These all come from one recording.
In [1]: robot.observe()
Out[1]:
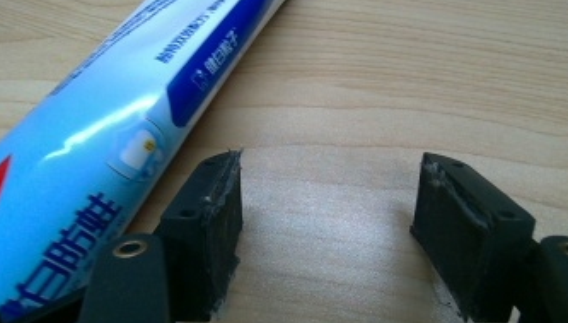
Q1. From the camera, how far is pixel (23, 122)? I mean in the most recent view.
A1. 3.7 inches

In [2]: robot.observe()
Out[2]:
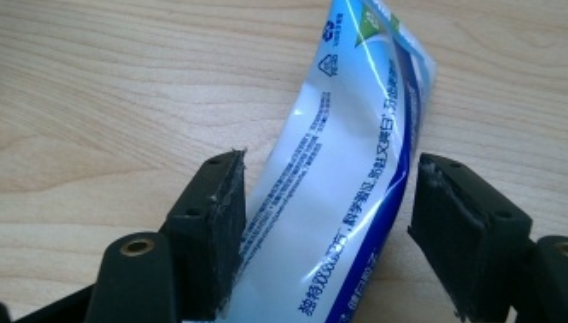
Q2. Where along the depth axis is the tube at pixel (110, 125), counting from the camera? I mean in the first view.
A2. 3.5 inches

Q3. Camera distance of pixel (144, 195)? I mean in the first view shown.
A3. 3.8 inches

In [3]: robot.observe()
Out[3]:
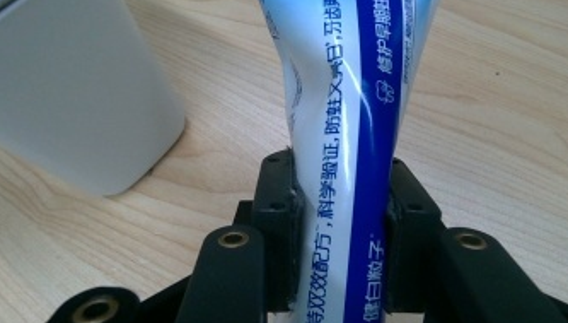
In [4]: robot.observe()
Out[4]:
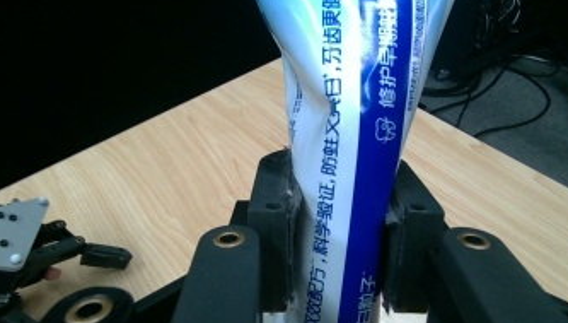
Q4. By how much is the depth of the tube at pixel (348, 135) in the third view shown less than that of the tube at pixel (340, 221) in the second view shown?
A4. 1.0 inches

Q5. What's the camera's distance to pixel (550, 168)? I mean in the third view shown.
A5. 7.3 inches

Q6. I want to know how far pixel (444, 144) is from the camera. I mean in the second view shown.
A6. 5.4 inches

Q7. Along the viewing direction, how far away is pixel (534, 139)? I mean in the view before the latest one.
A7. 7.5 inches

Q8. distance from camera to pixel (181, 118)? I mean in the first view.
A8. 3.9 inches

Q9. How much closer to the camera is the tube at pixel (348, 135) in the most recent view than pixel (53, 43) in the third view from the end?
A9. 3.9 inches

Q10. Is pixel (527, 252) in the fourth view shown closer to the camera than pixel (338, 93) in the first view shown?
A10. nope

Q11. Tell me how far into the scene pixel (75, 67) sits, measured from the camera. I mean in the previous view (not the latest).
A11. 5.3 inches

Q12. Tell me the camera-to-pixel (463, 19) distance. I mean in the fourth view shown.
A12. 52.3 inches

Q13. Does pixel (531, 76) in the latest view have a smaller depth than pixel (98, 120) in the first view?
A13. nope

